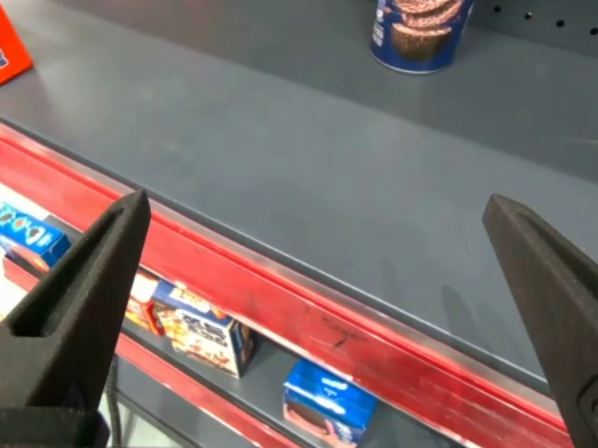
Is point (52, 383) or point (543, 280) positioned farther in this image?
point (543, 280)

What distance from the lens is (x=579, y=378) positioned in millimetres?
86

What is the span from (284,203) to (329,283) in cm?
5.5

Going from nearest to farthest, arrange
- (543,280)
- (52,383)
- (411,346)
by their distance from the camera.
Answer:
(52,383) < (543,280) < (411,346)

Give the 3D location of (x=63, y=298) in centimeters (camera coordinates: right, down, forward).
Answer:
(-4.7, 1.5, 8.6)

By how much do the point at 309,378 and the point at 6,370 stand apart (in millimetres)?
410

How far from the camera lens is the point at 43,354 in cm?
7.1

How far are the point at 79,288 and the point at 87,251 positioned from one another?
0.036 feet

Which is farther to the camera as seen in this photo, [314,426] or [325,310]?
[314,426]

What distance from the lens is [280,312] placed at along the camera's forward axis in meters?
0.235

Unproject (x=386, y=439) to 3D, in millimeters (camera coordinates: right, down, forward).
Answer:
(100, 246, 503)

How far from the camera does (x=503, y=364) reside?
19.6 cm

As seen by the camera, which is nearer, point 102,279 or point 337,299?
point 102,279

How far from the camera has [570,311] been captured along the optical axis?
3.47 inches

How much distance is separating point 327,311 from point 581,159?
18.4 centimetres

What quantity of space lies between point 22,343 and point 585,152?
1.004 feet

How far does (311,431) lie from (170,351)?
0.677ft

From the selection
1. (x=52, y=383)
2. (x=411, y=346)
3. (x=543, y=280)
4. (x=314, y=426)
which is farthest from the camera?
(x=314, y=426)

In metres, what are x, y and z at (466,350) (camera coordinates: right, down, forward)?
(0.076, 0.057, 0.200)

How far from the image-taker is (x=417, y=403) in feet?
0.714

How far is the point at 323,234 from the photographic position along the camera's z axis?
23.8 cm

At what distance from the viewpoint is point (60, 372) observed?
7.3 cm

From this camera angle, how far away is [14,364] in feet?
0.226
